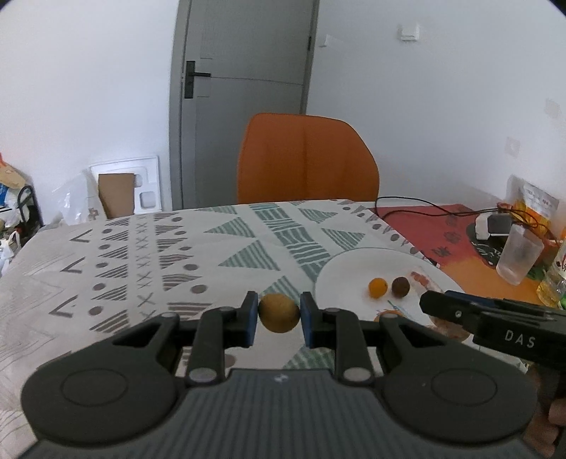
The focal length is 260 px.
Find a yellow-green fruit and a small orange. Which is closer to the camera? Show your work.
Yellow-green fruit: pixel (279, 314), depth ≈ 12.9 cm
Small orange: pixel (378, 286), depth ≈ 29.9 cm
Comparison: 12.9 < 29.9
Closer to the camera: yellow-green fruit
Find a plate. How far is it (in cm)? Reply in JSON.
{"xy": [342, 281], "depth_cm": 30.2}
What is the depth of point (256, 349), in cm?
23.5
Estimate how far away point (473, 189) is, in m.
0.70
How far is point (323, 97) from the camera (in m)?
1.44
